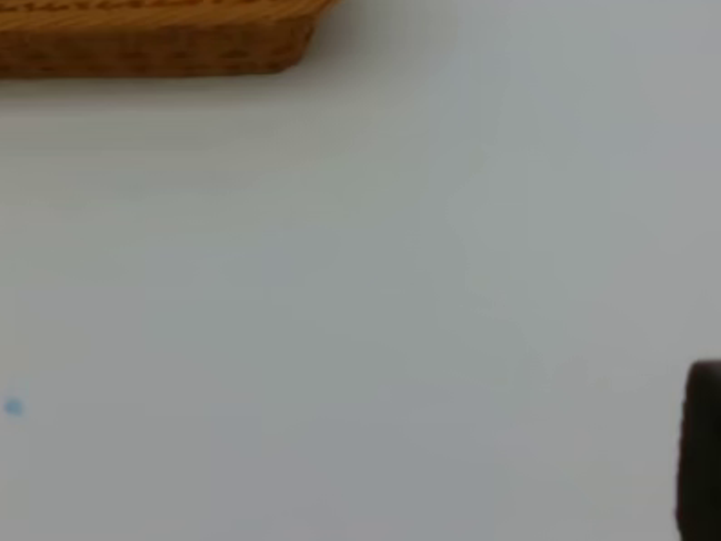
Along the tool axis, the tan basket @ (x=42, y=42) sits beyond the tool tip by 0.423 metres.
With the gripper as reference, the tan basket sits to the left.
